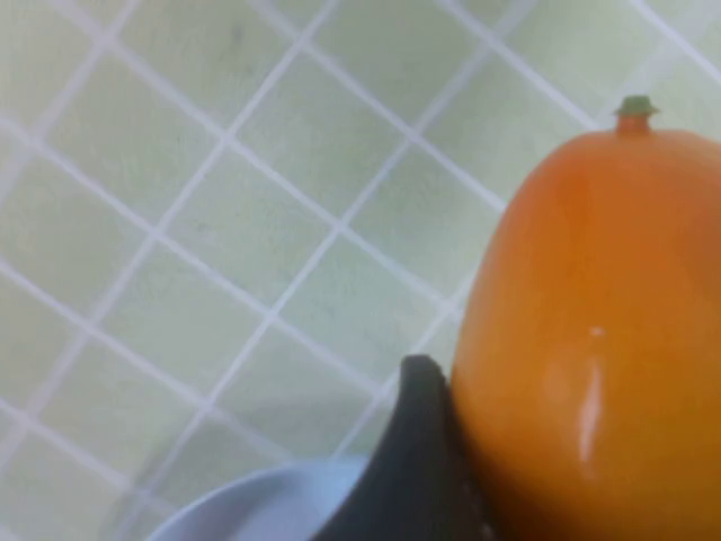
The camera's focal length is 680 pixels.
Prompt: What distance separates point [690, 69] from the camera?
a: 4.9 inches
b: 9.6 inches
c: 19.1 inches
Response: b

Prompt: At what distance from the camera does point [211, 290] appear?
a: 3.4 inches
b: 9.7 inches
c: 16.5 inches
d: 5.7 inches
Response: b

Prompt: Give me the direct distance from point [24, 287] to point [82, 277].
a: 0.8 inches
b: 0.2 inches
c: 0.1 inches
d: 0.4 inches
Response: a

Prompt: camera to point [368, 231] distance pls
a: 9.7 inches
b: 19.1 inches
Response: a

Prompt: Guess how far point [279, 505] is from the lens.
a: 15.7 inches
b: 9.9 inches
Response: b

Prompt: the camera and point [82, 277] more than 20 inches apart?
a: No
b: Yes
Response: a

